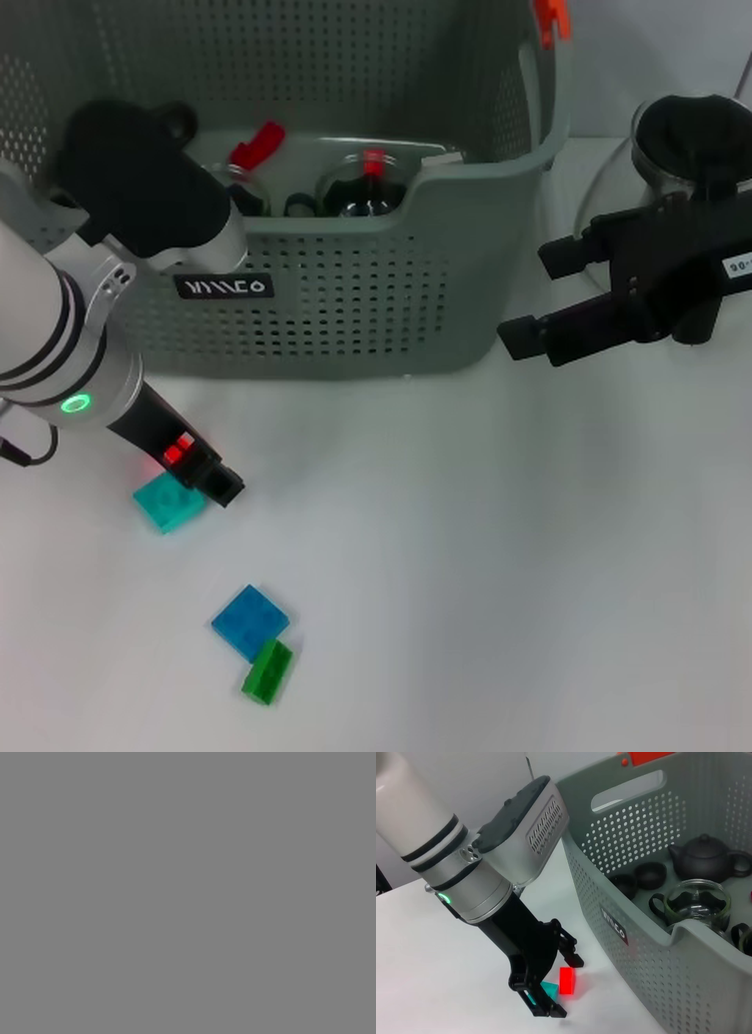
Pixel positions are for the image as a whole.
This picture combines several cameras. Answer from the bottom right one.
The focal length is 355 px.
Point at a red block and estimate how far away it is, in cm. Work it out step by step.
Pixel: (565, 980)
Endpoints: (567, 967), (567, 994)
Size in the image = 994 - 967 = 27 px
True size ≈ 3.1 cm
Distance = focal length · true size / size in the image = 355 · 3.1 / 27 = 40.8 cm
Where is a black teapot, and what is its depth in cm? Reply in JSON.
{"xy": [708, 852], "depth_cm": 48.7}
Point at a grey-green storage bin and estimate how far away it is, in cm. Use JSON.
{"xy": [643, 957], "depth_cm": 30.9}
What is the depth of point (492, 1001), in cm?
43.4
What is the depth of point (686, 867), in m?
0.496
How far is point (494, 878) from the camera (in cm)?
29.2
